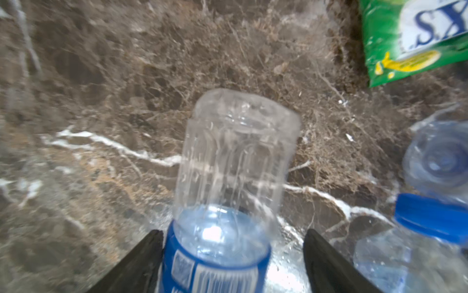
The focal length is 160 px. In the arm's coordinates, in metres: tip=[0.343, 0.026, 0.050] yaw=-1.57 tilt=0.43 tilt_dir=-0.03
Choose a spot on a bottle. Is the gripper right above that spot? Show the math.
Bottle: pixel (412, 258)
Going straight down, the gripper lands at: (230, 210)
Offset right in the picture ~ 0.156 m
Offset up in the picture ~ -0.041 m
Picture right, in the arm's axes = (cos(yaw), sin(yaw)) = (cos(-1.57), sin(-1.57)) = (0.001, -1.000)
Picture up, in the arm's axes = (-sin(yaw), cos(yaw)) = (1.000, 0.001)
Move = offset right * picture right + offset up * picture up = 0.156 * (0.001, -1.000) + (-0.041) * (1.000, 0.001) = (-0.041, -0.156) m
Goal = tip + move = (0.343, 0.026) + (-0.041, -0.156) = (0.302, -0.130) m
Distance to move = sqrt((-0.041)**2 + (-0.156)**2) = 0.161 m
Lined up (within 0.02 m)? 0.161 >= 0.02, so no
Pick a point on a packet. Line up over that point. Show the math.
Packet: pixel (415, 38)
Going straight down, the gripper lands at: (230, 210)
Offset right in the picture ~ 0.119 m
Offset up in the picture ~ 0.115 m
Picture right, in the arm's axes = (cos(yaw), sin(yaw)) = (cos(-1.57), sin(-1.57)) = (0.001, -1.000)
Picture up, in the arm's axes = (-sin(yaw), cos(yaw)) = (1.000, 0.001)
Move = offset right * picture right + offset up * picture up = 0.119 * (0.001, -1.000) + 0.115 * (1.000, 0.001) = (0.115, -0.119) m
Goal = tip + move = (0.343, 0.026) + (0.115, -0.119) = (0.458, -0.093) m
Distance to move = sqrt(0.115**2 + (-0.119)**2) = 0.165 m
Lined up already (within 0.02 m)? 0.165 >= 0.02, so no
